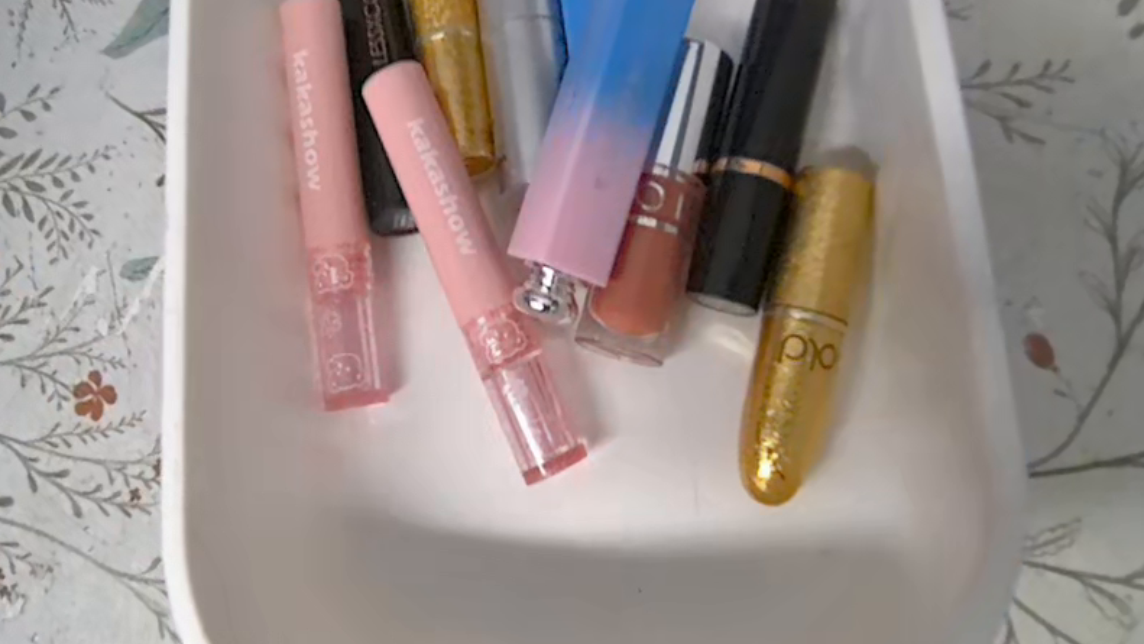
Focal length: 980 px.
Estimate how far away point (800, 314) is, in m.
0.224
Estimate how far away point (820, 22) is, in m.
0.239
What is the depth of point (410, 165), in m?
0.248
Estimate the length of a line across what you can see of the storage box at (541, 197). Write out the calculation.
Actual span: about 16.9 cm
Edges: (167, 261), (963, 127)
Span in pixels = sqrt((963 - 167)^2 + (261 - 127)^2) = 807 px
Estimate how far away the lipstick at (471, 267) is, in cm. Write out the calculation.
Actual span: about 10.5 cm
Edges: (386, 68), (560, 472)
Span in pixels = sqrt((560 - 386)^2 + (472 - 68)^2) = 440 px
Depth = focal length * actual span / span in pixels = 980 * 10.5 / 440 = 23.4 cm
